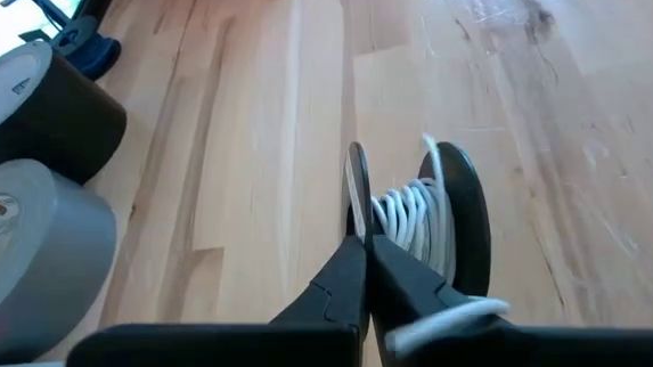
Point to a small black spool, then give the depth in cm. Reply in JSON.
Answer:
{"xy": [458, 214], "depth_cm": 12.3}

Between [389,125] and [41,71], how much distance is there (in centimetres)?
25.9

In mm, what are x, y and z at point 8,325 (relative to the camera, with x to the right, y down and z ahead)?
(-182, 81, 205)

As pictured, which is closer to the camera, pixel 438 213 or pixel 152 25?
pixel 438 213

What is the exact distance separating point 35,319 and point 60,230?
0.177 feet

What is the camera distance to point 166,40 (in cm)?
38.6

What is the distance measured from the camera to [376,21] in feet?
0.966

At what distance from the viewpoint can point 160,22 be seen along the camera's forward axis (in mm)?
412

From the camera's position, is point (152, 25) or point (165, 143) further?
point (152, 25)

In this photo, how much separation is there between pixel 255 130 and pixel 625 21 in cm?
24.4

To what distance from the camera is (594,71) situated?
0.692ft

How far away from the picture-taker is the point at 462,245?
0.392ft

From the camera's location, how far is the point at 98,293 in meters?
0.244

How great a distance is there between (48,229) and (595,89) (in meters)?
0.327

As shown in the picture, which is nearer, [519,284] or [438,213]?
[438,213]

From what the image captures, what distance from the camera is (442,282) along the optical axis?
2.91 inches

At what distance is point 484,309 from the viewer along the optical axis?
0.063 meters

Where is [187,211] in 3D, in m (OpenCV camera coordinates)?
(-0.097, 0.020, 0.256)
